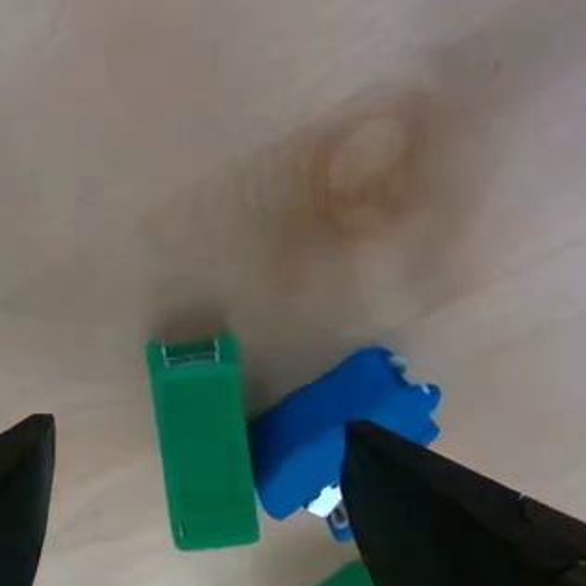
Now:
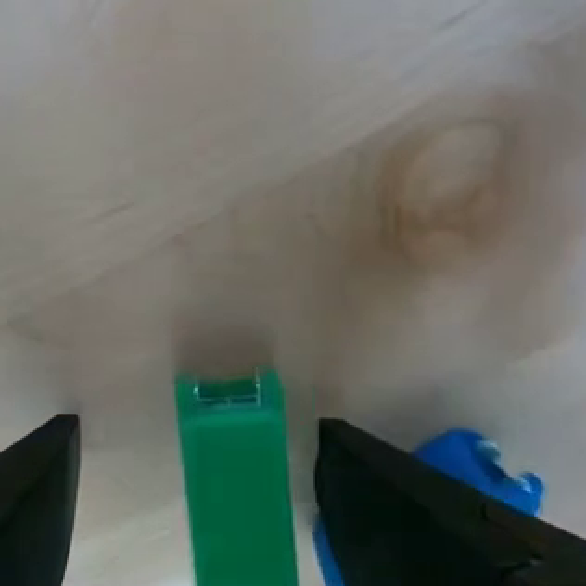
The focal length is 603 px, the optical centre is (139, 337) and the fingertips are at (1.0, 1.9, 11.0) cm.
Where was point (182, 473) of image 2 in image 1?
[154, 421]
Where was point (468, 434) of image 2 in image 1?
[381, 352]
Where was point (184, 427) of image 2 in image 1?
[155, 383]
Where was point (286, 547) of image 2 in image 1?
[245, 473]
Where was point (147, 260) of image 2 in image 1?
[117, 241]
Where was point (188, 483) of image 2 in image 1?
[160, 429]
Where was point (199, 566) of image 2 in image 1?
[174, 495]
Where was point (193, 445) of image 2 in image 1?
[163, 397]
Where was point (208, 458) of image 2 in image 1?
[176, 408]
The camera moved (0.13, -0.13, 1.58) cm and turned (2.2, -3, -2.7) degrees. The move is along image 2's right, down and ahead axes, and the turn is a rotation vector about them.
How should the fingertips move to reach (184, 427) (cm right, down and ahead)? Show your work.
Same point in image 1: (155, 383)
Lens distortion: small
With the camera's turn undone = (155, 383) rotated by (-2.2, 3, 2.7) degrees = (184, 408)
Shift in y = 408 - 427 = -19 px
Pixels from centre = 408 - 337 = 71 px
Depth = (focal length * move down - pixels from centre * move ahead) / shift = (603 * (-0.13) - 71 * 1.58) / (-19) = (-78.39 - 112.18) / (-19) = -190.57 / (-19) = 10.0 cm
Right of the camera = (x - centre x) * depth / focal length = (184 - 139) * 10.0 / 603 = 0.7 cm
Down from the camera = (y - centre y) * depth / focal length = (427 - 337) * 10.0 / 603 = 1.5 cm
Offset = (right, down, depth) - fingertips = (0.7, 1.5, 10.0) - (1.0, 1.9, 11.0) = (-0.3, -0.4, -1.0) cm
Between the fingers? yes
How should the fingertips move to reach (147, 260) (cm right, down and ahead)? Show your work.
Same point in image 1: (117, 241)
Lens distortion: small
With the camera's turn undone = (117, 241) rotated by (-2.2, 3, 2.7) degrees = (153, 264)
Shift in x = 153 - 147 = 6 px, too small to triangulate
Depth ~ 9.7 cm
Right of the camera = (x - centre x) * depth / focal length = (147 - 139) * 9.7 / 603 = 0.1 cm
Down from the camera = (y - centre y) * depth / focal length = (260 - 337) * 9.7 / 603 = -1.2 cm
Offset = (right, down, depth) - fingertips = (0.1, -1.2, 9.7) - (1.0, 1.9, 11.0) = (-0.9, -3.1, -1.3) cm
Between the fingers? no
